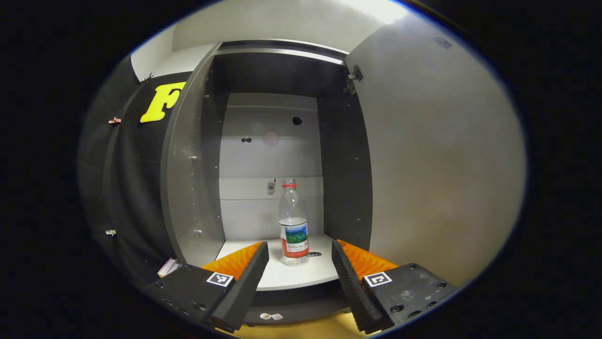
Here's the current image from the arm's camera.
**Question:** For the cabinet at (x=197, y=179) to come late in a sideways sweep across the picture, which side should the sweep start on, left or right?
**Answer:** right

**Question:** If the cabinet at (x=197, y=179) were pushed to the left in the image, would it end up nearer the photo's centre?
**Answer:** no

